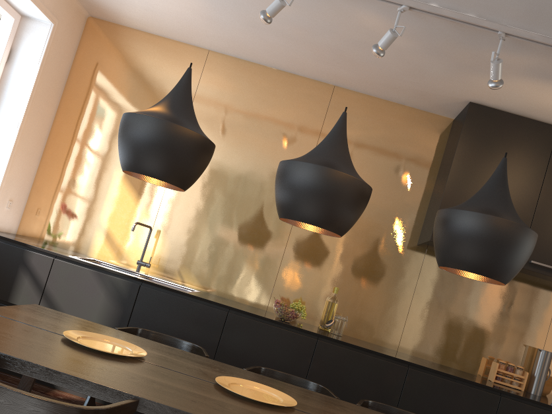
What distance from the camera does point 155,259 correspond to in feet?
15.4

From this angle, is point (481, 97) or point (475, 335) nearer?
point (481, 97)

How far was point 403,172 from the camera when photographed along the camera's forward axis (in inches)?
184

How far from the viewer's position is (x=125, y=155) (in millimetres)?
2405

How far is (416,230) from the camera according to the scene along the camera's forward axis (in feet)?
15.1

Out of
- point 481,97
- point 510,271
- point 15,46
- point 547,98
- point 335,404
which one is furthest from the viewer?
point 15,46

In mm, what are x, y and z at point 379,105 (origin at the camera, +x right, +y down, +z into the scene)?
(833, -816, 4761)

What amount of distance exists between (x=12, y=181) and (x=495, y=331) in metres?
3.90

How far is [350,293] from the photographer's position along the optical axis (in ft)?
15.0

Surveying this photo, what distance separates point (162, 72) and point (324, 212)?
120 inches

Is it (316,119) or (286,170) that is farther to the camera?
(316,119)

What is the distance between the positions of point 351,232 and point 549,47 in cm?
201

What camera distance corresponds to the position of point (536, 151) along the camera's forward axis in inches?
164

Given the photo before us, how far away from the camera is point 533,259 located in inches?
160

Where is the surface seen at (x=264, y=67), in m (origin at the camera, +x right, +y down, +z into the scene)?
(-0.09, -1.14, 4.85)

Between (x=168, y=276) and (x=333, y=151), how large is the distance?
2627 millimetres

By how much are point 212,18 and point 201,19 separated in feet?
0.37

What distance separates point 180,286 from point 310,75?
1961 mm

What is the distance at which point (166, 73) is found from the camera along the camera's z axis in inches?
192

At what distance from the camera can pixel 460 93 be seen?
4.18m

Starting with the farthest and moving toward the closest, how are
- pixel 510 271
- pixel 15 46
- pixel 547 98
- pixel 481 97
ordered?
1. pixel 15 46
2. pixel 481 97
3. pixel 547 98
4. pixel 510 271

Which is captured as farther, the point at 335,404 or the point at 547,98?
the point at 547,98

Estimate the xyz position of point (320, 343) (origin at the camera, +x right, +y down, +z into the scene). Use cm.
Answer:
(30, 91, 385)
